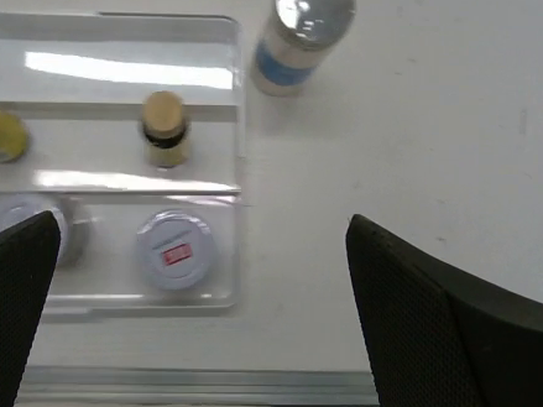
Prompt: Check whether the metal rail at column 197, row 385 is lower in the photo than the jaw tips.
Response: Yes.

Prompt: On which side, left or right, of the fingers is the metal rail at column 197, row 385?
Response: The metal rail at column 197, row 385 is positioned to the gripper's left.

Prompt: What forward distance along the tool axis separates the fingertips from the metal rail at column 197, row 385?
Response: Projected onto the approach axis, the distance from the fingertips to the metal rail at column 197, row 385 comes to 0.05 meters.

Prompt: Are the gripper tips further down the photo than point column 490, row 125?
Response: Yes.

